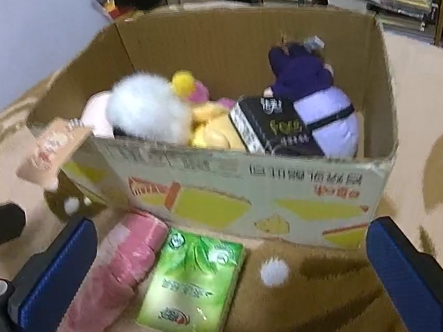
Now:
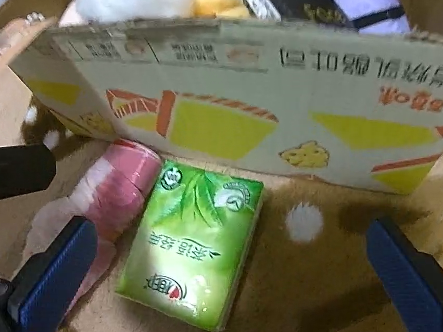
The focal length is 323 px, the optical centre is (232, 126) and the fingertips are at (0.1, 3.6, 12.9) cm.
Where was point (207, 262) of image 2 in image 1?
[204, 299]
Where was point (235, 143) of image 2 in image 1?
[222, 217]
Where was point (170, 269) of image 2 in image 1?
[177, 304]
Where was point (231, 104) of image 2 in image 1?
[220, 193]
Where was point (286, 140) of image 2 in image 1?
[258, 215]
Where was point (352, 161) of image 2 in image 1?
[306, 228]
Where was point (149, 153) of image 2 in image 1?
[157, 221]
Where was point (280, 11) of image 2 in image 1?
[253, 127]
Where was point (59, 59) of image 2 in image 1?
[94, 154]
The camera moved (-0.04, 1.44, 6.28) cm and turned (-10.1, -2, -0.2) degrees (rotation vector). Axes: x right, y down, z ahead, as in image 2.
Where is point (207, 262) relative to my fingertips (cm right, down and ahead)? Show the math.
Match in image 1: (204, 299)
Lens distortion: too large to triangulate
Depth by eye ≈ 12.9 cm
Right of the camera ≈ -1.1 cm
Down from the camera ≈ 5.8 cm
From the fingertips = (right, down, depth) - fingertips = (-1.1, 5.8, 12.9) - (0.1, 3.6, 12.9) = (-1.2, 2.2, 0.0) cm
Between the fingers? no
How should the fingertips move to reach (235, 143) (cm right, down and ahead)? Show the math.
Match in image 1: (222, 217)
Lens distortion: too large to triangulate
Depth by eye ≈ 15.6 cm
Right of the camera = (x - centre x) * depth / focal length = (235 - 232) * 15.6 / 323 = 0.1 cm
Down from the camera = (y - centre y) * depth / focal length = (143 - 126) * 15.6 / 323 = 0.8 cm
From the fingertips = (right, down, depth) - fingertips = (0.1, 0.8, 15.6) - (0.1, 3.6, 12.9) = (0.0, -2.8, 2.7) cm
Between the fingers? no
